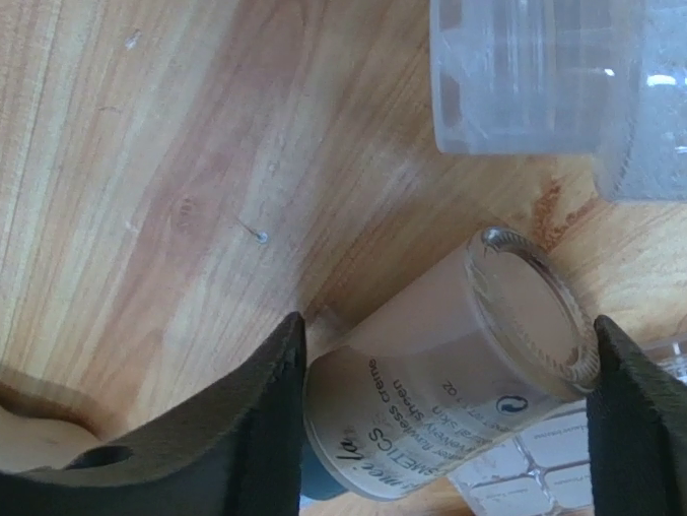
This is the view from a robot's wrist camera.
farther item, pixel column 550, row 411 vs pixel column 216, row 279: Pixel column 216, row 279
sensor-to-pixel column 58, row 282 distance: 0.16 m
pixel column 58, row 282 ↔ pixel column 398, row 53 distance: 0.10 m
